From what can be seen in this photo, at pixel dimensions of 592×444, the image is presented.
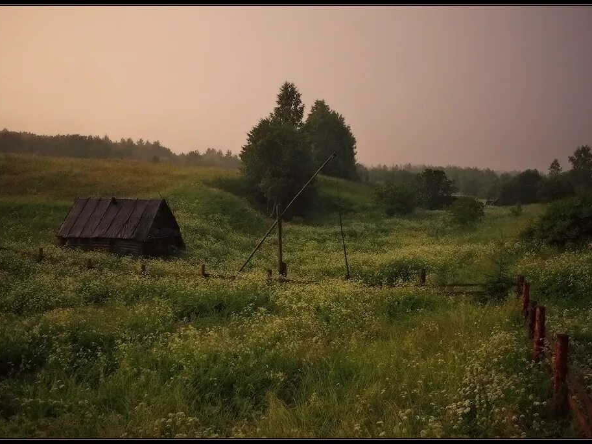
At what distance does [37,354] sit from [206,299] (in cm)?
524

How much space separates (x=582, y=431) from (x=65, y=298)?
47.6 ft

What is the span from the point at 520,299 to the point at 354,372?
5.91 metres

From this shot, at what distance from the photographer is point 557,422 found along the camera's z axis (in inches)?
233

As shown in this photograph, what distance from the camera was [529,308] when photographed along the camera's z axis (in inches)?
363

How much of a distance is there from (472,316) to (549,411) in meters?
4.78

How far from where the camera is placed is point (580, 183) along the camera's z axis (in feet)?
113

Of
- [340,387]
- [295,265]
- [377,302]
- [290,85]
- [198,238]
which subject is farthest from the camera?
[290,85]

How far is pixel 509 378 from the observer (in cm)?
696

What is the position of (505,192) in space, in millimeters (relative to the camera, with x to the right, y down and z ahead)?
(27482, -3831, 53675)

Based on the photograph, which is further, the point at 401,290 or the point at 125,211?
the point at 125,211

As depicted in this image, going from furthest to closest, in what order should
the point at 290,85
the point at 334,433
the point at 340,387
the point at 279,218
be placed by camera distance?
1. the point at 290,85
2. the point at 279,218
3. the point at 340,387
4. the point at 334,433

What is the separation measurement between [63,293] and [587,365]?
1491 centimetres

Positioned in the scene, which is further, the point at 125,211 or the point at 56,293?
the point at 125,211

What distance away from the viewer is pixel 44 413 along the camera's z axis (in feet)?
26.2

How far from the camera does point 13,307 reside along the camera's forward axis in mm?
12982

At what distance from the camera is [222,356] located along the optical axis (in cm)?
949

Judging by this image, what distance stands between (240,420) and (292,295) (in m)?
7.05

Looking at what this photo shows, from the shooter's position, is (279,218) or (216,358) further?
(279,218)

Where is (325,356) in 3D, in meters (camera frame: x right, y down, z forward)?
(0.70, 3.15, 9.66)

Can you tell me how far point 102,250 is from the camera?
2399 cm

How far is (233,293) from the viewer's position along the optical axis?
14762mm

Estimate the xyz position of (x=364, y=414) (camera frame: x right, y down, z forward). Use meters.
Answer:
(1.22, 3.43, 7.31)
